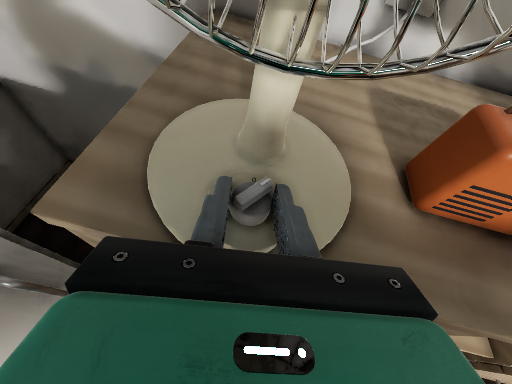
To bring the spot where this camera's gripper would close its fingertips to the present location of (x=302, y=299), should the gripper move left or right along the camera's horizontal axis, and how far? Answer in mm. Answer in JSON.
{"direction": "right", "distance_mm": 17}

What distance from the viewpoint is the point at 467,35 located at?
0.39m

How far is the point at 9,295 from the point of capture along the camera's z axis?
28.7cm

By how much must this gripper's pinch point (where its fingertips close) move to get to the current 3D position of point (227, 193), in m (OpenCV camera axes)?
(-0.015, 0.001, -0.029)

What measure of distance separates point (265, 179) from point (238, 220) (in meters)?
0.04

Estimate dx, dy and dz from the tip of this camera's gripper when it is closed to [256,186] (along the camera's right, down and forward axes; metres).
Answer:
(0.003, -0.003, -0.014)

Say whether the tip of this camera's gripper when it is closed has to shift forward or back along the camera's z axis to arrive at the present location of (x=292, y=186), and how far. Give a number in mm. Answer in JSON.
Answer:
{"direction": "forward", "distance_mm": 30}

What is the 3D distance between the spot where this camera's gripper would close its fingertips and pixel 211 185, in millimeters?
41

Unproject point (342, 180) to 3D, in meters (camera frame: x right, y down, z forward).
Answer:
(0.091, -0.012, 0.227)

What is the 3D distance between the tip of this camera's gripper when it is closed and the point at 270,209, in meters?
0.02

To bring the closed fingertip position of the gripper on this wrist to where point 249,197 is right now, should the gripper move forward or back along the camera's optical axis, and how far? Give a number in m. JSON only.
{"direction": "back", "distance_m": 0.020}

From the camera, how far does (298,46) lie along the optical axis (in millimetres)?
69

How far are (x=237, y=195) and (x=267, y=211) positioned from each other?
0.03 metres

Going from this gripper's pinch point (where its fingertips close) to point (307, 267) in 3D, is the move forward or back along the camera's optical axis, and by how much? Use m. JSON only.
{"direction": "back", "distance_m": 0.089}

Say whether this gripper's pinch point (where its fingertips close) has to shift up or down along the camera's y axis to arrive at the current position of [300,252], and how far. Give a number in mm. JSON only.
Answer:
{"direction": "down", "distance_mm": 28}

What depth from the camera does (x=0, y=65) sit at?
2.176 ft

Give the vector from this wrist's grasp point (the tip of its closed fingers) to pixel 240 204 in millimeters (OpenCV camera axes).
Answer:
(-7, 9, -22)

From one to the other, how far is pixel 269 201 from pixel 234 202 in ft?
0.09

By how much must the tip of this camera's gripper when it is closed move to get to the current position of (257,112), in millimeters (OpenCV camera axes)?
(4, -57, -8)

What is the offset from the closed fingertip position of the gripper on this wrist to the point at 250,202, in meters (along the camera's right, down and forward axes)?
(-0.001, 0.008, -0.017)
